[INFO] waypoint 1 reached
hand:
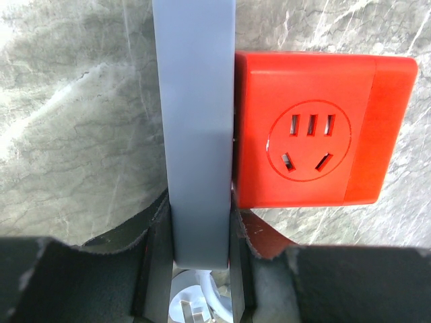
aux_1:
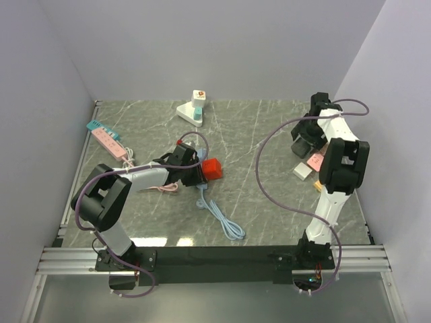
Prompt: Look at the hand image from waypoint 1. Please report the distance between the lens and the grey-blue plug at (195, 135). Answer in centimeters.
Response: 9.7 cm.

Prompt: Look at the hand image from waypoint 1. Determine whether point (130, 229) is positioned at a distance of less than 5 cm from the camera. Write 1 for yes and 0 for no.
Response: 0

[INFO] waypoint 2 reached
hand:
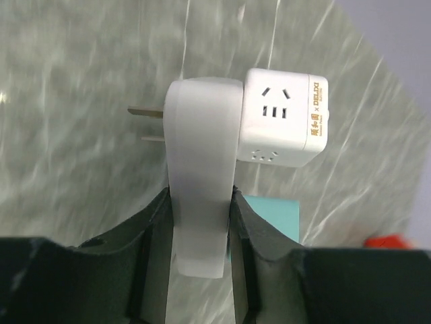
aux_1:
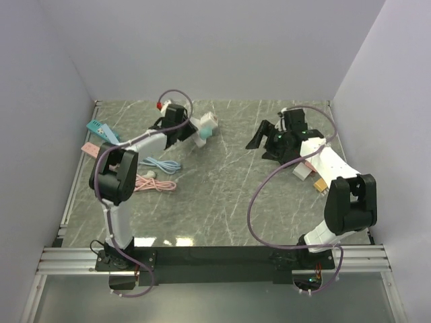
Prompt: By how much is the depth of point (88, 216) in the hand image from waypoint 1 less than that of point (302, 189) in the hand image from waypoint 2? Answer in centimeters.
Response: 19.6 cm.

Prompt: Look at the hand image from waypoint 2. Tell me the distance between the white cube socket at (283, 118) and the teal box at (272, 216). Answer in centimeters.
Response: 6.0 cm.

